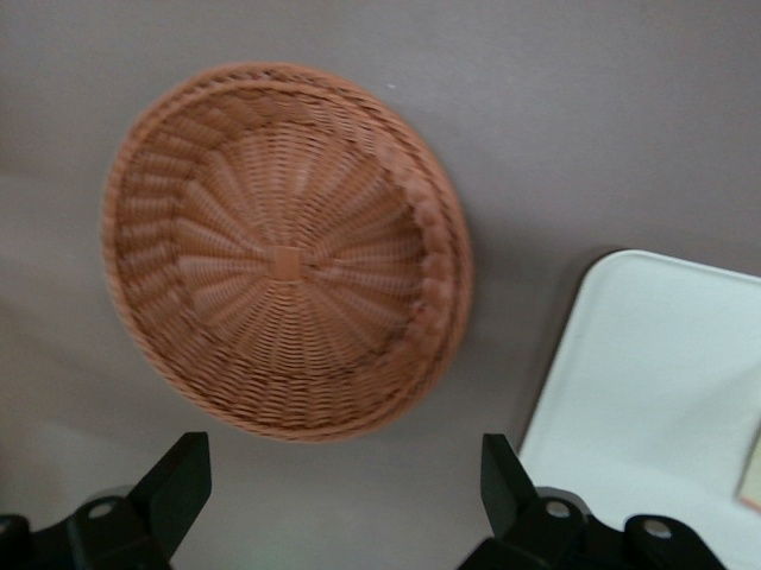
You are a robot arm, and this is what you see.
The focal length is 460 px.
Query: Is the reddish-brown wicker basket @ (287, 248) to the gripper's left or to its right?
A. right
B. left
Result: B
Query: How much does the wrist need to advance for the fingertips to be even with the reddish-brown wicker basket @ (287, 248)?
A. 0.12 meters
B. 0.23 meters
C. 0.07 meters
D. 0.04 meters
Result: B
Query: Vertical misalignment, gripper frame, to the reddish-brown wicker basket @ (287, 248): how much and which way?
A. 0.05 meters down
B. 0.05 meters up
Result: B
